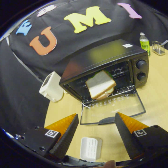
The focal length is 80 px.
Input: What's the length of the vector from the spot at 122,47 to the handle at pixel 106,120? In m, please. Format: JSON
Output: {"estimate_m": 0.316}
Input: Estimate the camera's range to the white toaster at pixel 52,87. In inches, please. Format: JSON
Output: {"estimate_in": 18.5}
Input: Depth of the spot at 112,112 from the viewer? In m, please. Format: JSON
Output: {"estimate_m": 0.261}
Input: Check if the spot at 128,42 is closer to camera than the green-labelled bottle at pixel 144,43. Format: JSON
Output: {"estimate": true}
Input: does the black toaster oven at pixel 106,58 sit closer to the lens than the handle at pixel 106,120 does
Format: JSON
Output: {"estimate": true}
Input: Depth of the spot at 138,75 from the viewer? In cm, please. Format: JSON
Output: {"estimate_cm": 20.7}
